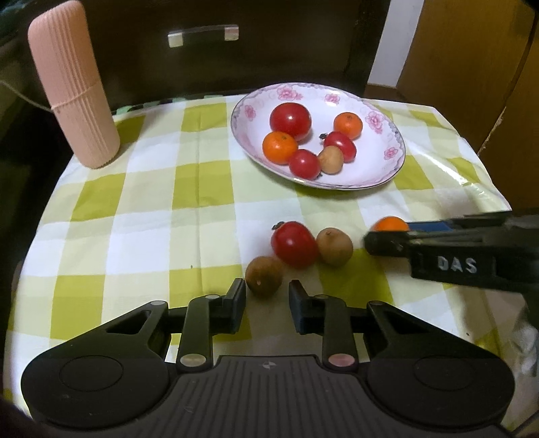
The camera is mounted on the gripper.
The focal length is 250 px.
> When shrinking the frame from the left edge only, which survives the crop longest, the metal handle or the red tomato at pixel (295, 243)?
The red tomato
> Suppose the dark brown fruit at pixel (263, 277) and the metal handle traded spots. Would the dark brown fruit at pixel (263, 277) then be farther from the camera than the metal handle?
Yes
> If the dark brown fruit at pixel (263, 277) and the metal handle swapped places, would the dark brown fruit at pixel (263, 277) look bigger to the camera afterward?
No
